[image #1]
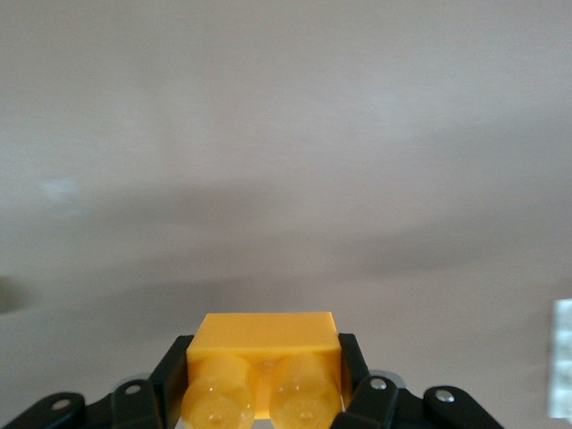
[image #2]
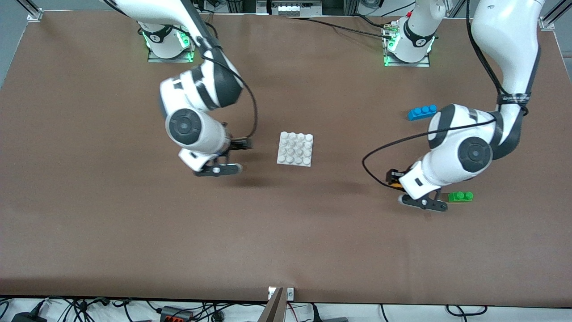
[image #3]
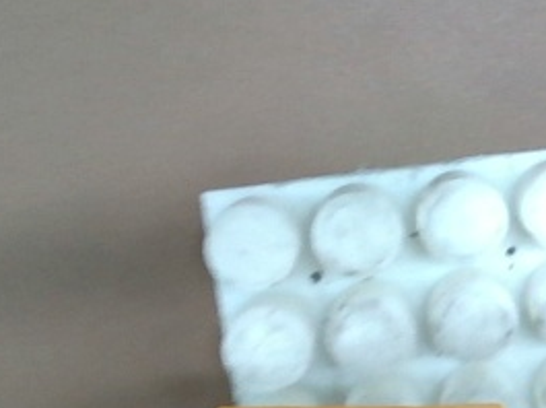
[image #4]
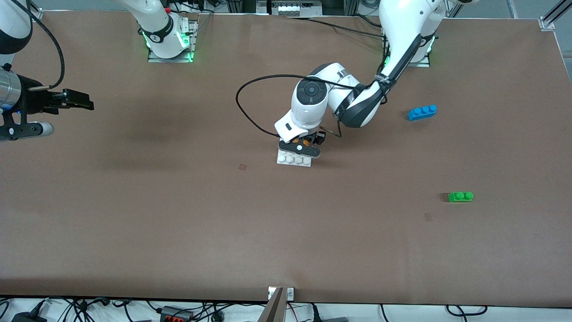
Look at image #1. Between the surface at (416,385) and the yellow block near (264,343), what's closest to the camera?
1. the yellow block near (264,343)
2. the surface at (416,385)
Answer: 1
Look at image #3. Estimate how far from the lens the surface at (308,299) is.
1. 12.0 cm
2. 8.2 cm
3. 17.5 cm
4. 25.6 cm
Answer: 4
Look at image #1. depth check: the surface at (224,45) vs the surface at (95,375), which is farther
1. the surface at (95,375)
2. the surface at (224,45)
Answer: 1
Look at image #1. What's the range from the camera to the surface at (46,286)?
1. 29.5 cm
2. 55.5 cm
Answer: 1
